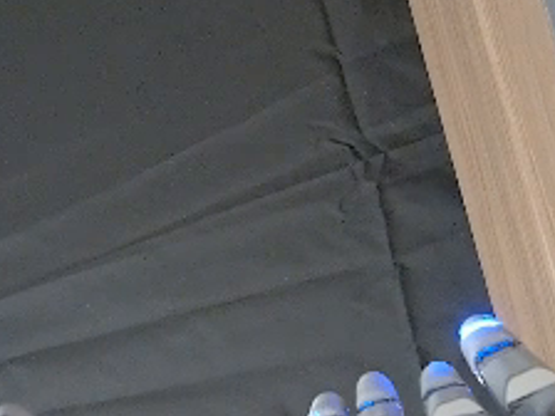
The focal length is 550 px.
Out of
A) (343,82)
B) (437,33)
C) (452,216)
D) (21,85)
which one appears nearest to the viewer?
(437,33)

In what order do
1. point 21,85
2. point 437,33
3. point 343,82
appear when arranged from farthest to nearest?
point 21,85 > point 343,82 > point 437,33

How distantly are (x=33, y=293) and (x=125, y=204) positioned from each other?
0.608 feet

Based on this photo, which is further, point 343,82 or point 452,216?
point 343,82

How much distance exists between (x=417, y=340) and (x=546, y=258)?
0.873 ft

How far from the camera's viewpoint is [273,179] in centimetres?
68.5

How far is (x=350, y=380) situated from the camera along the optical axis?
2.025 feet

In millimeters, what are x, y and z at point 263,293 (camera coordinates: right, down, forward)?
(-18, 99, 667)

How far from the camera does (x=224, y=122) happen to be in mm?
721

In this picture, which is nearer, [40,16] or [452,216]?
[452,216]

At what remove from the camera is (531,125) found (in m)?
0.344

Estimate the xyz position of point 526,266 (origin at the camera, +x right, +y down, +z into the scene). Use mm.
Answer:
(171, 41, 399)

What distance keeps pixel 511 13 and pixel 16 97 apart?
0.728 metres

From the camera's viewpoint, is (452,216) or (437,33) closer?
(437,33)

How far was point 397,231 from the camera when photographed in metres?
0.629

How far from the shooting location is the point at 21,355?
74.2cm

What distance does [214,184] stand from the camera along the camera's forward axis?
70.9cm

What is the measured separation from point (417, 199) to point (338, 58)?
18.0 centimetres

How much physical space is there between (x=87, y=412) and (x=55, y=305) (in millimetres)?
147

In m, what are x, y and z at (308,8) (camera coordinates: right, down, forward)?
(0.032, -0.210, 0.714)

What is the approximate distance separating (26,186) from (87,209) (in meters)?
0.118

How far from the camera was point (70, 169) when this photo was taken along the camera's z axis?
78.3 cm

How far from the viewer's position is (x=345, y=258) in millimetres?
643
